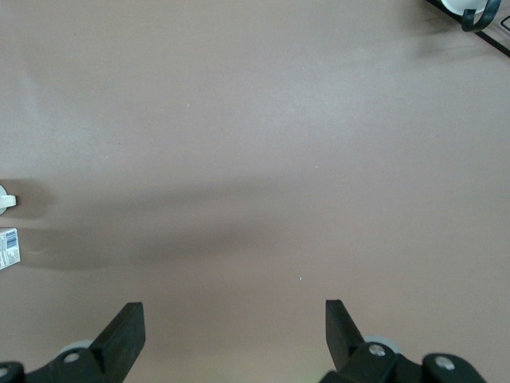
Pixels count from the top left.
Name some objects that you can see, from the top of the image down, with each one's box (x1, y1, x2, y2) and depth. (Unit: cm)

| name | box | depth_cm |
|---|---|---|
| white plastic object | [0, 185, 17, 215] | 58.8 |
| white box | [0, 228, 20, 270] | 61.4 |

